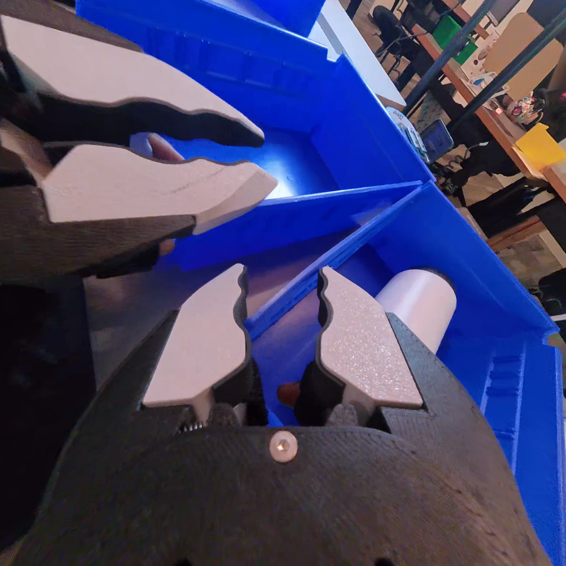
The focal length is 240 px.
The spot at <28, 475> appears at a camera distance of five inches.
The spot at <64, 313> appears at a camera distance of six inches.
The spot at <200, 225> appears at a camera distance of four inches.
The spot at <342, 220> appears at a camera distance of ten inches.
